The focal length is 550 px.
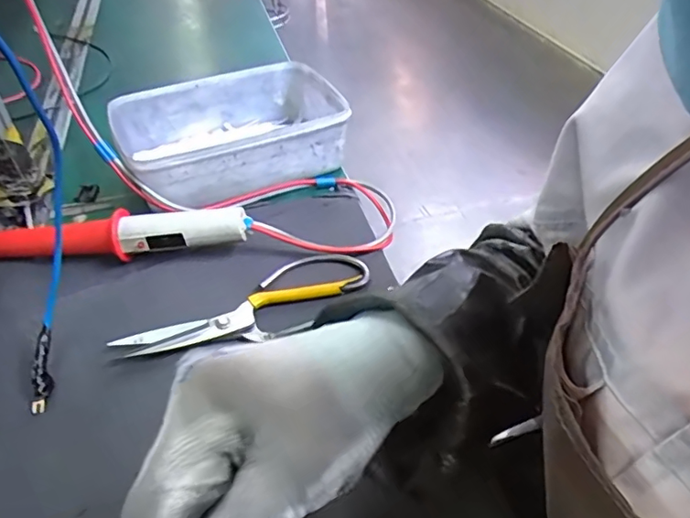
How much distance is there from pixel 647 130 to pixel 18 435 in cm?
39.6

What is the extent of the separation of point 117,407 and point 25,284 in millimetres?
155

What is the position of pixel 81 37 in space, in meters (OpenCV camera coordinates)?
(-0.432, -0.364, 0.909)

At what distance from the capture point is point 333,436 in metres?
0.19

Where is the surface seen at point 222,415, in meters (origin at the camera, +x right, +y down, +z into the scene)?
(-0.041, 0.052, 0.185)

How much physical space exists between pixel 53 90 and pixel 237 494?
0.71m

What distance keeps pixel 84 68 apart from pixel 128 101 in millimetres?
259

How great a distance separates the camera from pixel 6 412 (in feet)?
1.22

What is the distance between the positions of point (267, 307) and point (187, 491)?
0.849ft

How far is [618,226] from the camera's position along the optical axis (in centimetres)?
21.7

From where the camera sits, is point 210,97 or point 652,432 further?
point 210,97

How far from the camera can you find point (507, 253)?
335mm

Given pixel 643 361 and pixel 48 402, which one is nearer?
pixel 643 361

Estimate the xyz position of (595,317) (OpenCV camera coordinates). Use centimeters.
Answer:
(9.6, 2.2, 21.3)

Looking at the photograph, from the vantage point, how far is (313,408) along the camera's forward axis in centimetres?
19.4

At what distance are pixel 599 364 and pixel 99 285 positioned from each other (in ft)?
1.31

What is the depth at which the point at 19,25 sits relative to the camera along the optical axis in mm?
658

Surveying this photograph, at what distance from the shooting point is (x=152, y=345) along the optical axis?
405 mm

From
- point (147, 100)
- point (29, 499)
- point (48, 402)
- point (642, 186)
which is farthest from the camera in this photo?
point (147, 100)

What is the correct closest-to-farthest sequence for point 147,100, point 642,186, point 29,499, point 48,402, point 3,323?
point 642,186 < point 29,499 < point 48,402 < point 3,323 < point 147,100

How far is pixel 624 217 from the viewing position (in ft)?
0.70

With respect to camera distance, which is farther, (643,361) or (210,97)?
(210,97)

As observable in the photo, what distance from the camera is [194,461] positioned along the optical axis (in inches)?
7.09
